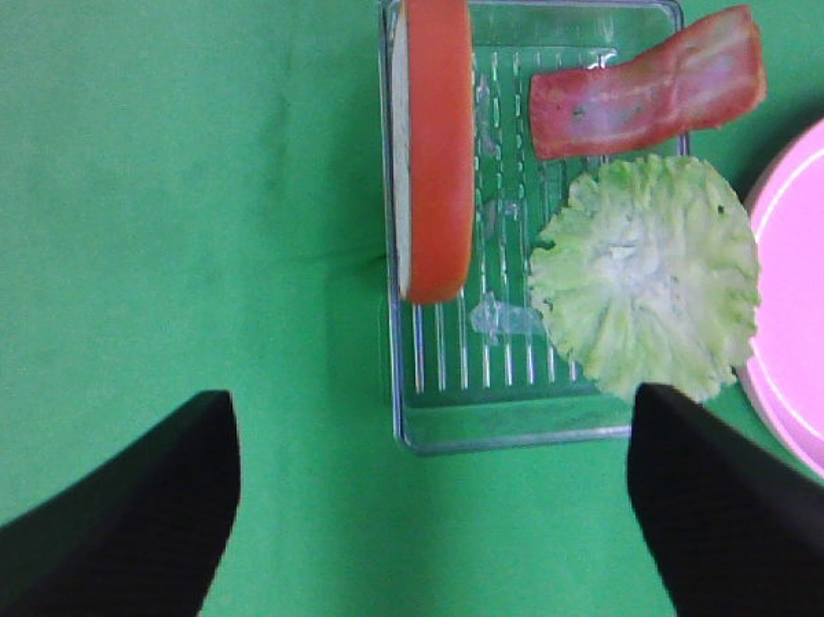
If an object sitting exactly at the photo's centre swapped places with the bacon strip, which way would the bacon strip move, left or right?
left
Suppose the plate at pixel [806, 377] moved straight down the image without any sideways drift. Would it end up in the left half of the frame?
no
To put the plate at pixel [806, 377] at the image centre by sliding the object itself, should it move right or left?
left
